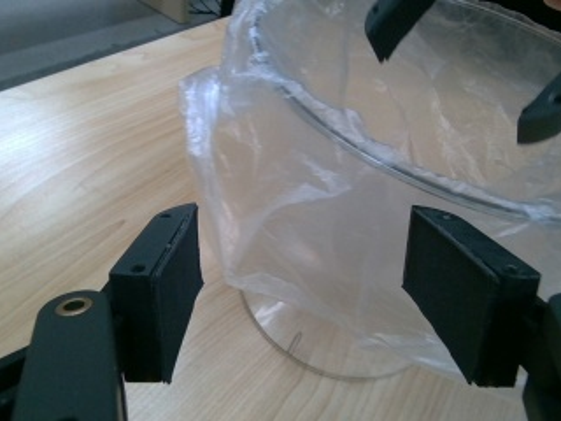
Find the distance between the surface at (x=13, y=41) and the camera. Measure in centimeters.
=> Estimated at 149.7 cm.
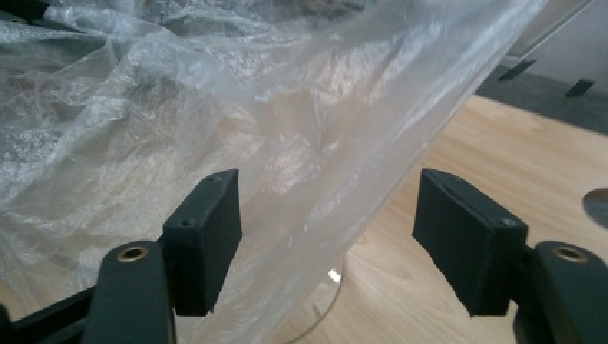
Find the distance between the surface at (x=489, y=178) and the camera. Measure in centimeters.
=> Estimated at 30.4 cm.
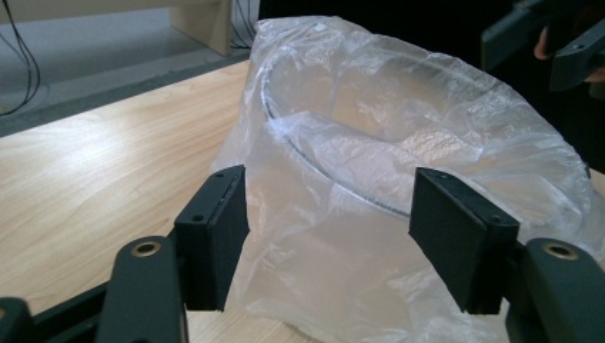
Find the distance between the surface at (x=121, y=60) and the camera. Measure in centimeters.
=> Estimated at 167.1 cm.
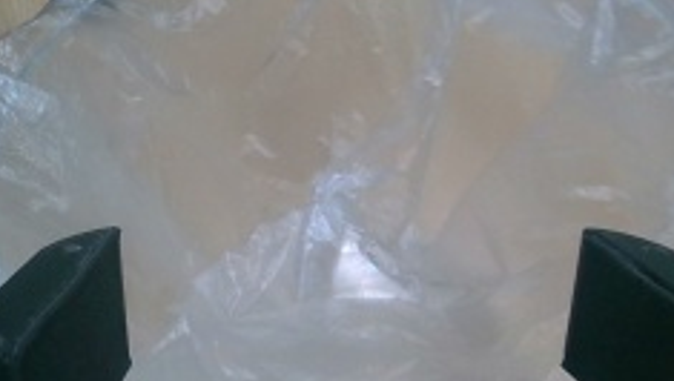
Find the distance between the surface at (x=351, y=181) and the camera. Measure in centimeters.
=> Estimated at 23.5 cm.
